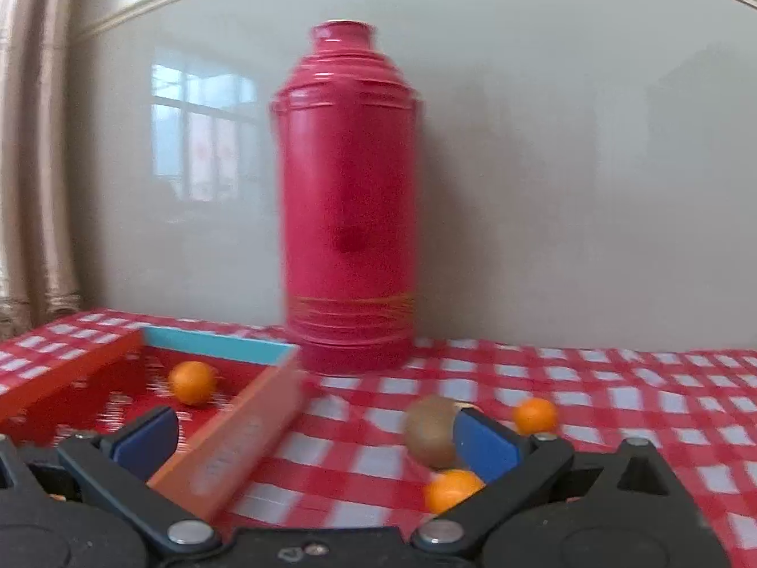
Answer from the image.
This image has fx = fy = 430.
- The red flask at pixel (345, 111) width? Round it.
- 5 inches.
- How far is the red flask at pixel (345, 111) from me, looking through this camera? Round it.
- 13 inches.
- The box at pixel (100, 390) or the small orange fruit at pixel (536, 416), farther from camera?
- The box.
